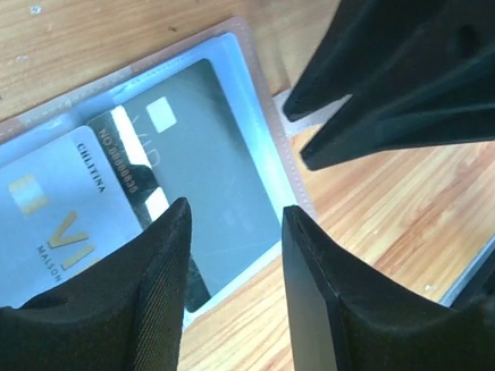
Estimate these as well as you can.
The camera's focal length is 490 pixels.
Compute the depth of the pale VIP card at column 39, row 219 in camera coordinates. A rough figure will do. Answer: 15 cm.
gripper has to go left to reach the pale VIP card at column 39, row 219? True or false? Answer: True.
